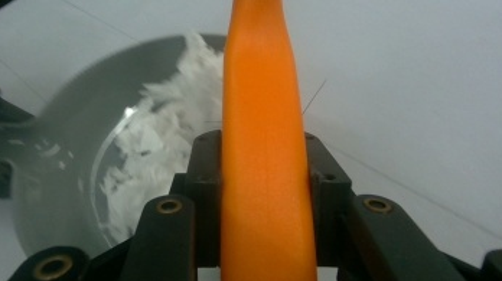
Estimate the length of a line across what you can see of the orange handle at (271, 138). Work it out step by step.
Real span ≈ 2.3 cm
Endpoints: (222, 138), (303, 138)
Span in pixels = 303 - 222 = 81 px
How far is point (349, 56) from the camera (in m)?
0.220
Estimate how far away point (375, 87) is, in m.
0.202
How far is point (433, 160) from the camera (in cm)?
17.0
